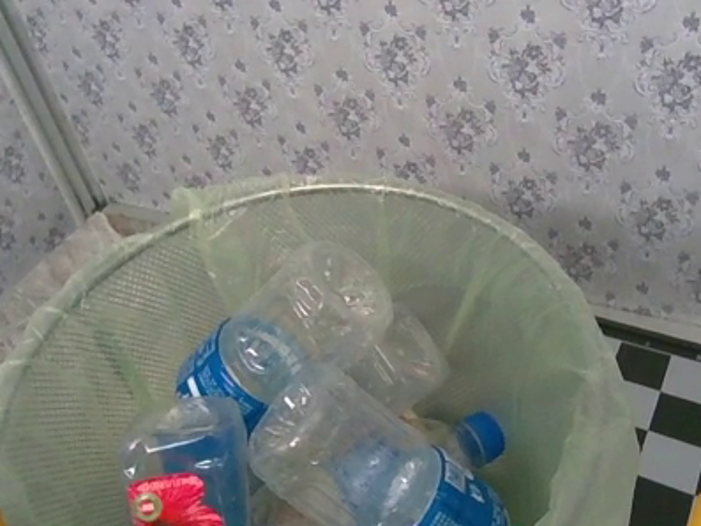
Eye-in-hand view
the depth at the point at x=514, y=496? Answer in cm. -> Close to 39.8 cm.
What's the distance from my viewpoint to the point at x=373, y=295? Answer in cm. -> Around 36.8 cm.
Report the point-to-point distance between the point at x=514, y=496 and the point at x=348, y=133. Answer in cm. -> Close to 40.9 cm.
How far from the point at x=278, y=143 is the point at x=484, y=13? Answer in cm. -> 27.8 cm
